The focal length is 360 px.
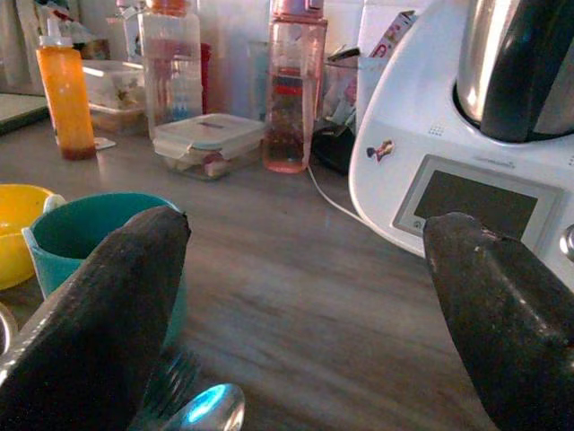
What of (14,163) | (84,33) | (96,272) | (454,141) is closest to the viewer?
(96,272)

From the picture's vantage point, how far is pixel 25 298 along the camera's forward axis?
25.9cm

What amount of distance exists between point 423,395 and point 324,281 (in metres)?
0.12

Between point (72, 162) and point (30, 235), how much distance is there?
38.0cm

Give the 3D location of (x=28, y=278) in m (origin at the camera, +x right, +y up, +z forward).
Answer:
(-0.191, -0.054, 0.271)

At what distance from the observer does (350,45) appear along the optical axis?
598 millimetres

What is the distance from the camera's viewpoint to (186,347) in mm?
235

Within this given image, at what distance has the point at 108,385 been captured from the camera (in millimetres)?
60

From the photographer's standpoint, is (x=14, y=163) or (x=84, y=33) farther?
(x=84, y=33)

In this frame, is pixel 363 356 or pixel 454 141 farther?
pixel 454 141

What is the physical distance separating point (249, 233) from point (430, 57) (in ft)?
0.89

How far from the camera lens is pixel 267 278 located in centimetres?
30.7

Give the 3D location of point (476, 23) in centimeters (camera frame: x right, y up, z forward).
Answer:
(18.0, 17.1, 33.7)

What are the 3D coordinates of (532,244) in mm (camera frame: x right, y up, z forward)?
(196, -30, 285)

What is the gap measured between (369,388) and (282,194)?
0.915 ft

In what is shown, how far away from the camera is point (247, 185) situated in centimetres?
48.0

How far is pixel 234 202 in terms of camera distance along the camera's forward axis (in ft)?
1.42

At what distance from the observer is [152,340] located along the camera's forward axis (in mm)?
75

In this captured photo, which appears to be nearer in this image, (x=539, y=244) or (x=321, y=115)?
(x=539, y=244)

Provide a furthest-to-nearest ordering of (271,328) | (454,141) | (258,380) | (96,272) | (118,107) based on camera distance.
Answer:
(118,107) > (454,141) > (271,328) > (258,380) > (96,272)

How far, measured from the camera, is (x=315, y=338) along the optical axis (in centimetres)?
25.1

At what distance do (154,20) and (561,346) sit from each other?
584 mm

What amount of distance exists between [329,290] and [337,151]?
0.29 meters
